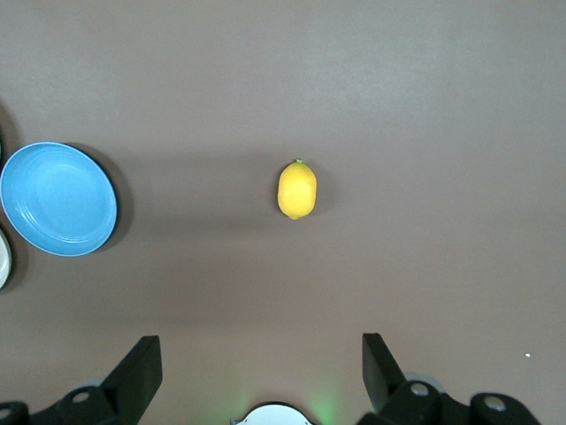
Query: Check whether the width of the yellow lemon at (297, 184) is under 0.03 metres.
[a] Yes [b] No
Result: [b]
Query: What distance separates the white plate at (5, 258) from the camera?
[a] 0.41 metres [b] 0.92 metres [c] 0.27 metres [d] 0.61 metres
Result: [d]
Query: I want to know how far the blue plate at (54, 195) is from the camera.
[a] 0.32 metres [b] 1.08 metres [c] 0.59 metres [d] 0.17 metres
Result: [c]
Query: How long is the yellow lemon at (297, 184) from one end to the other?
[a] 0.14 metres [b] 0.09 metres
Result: [b]
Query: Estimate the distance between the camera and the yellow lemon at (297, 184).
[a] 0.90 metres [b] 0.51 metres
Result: [b]
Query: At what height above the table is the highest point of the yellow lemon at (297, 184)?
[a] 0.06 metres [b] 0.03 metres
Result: [a]
